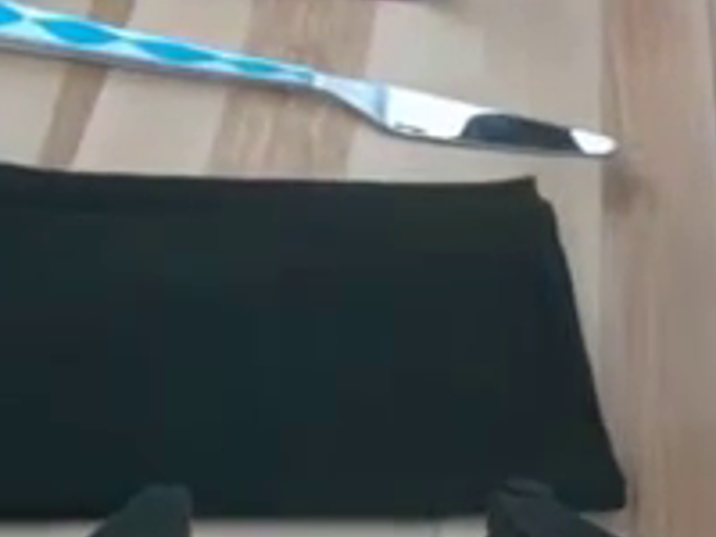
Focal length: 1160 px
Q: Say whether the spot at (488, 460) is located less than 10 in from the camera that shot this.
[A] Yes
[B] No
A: B
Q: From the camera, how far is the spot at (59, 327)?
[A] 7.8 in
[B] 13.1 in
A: B
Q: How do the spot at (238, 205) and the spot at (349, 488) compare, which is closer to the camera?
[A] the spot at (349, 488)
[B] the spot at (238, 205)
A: A
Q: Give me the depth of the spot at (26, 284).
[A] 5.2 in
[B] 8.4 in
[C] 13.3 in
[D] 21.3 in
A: C
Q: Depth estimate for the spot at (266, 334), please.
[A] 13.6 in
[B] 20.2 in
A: A
